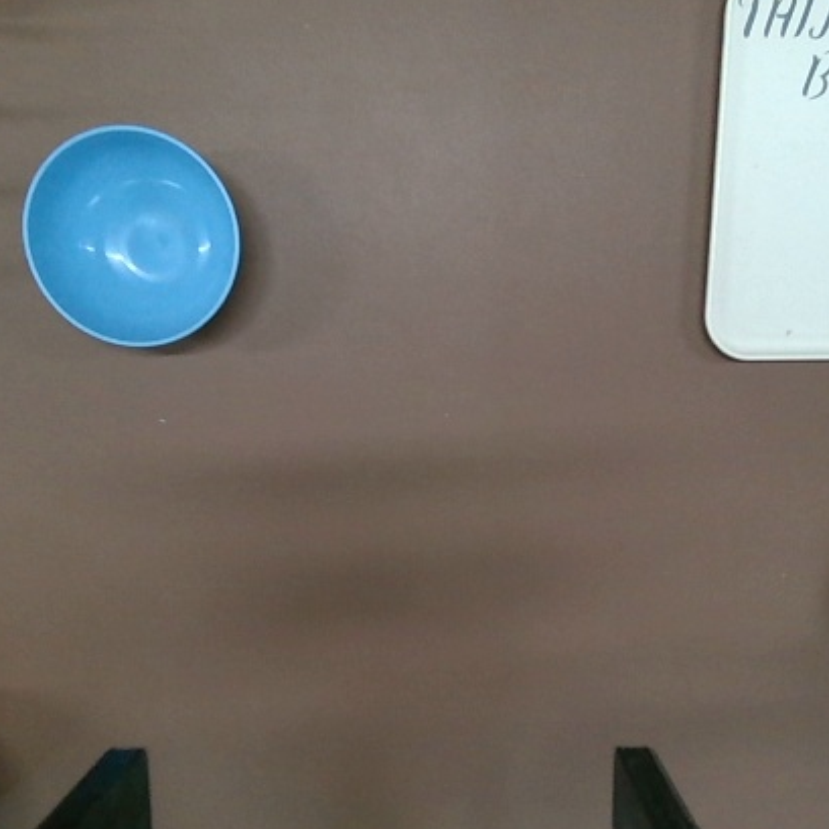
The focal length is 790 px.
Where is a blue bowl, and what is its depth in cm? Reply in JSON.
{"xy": [128, 215], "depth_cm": 51.9}
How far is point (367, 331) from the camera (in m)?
0.556
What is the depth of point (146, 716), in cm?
61.9
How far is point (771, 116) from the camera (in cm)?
53.2
